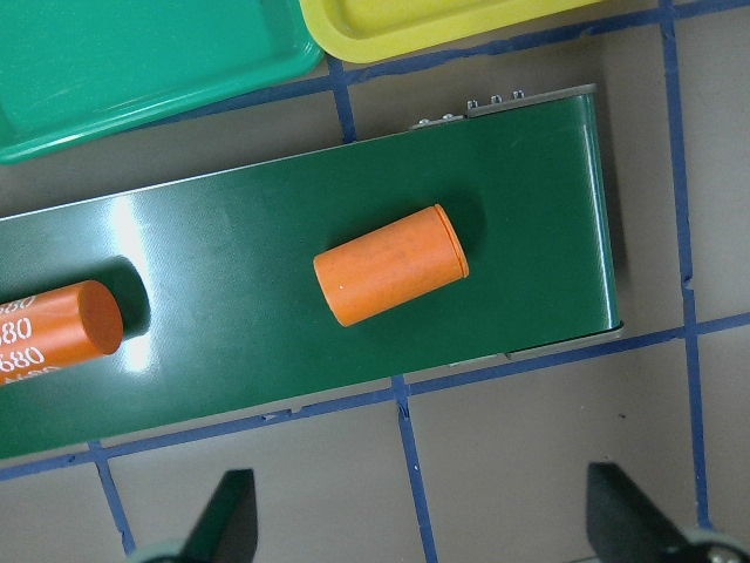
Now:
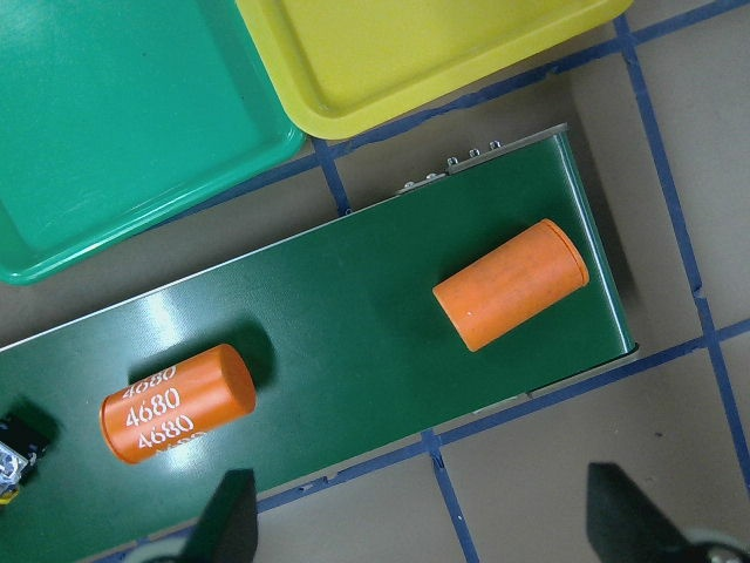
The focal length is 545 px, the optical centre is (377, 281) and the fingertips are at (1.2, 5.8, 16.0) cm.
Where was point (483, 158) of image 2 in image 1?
[504, 106]
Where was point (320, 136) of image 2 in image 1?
[338, 57]
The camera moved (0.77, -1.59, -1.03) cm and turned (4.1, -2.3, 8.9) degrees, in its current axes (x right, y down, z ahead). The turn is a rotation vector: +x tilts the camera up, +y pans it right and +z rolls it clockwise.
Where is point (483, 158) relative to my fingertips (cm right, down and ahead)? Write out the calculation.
Same point in image 1: (504, 106)
Lens distortion: small
Corrected for the turn = (504, 106) rotated by (-4.1, 2.3, -8.9) degrees = (499, 128)
Parallax in y = 128 - 158 = -30 px
Pixels from centre = 128 - 281 = -153 px
Depth = (focal length * move down - pixels from centre * move ahead) / parallax = (545 * (-1.59) - (-153) * (-1.03)) / (-30) = (-866.55 - 157.59) / (-30) = -1024.14 / (-30) = 34.1 cm
Right of the camera = (x - centre x) * depth / focal length = (483 - 377) * 34.1 / 545 = 6.6 cm
Down from the camera = (y - centre y) * depth / focal length = (158 - 281) * 34.1 / 545 = -7.7 cm
Offset = (right, down, depth) - fingertips = (6.6, -7.7, 34.1) - (1.2, 5.8, 16.0) = (5.4, -13.5, 18.1) cm
If I closed now, would that point be between the fingertips? no
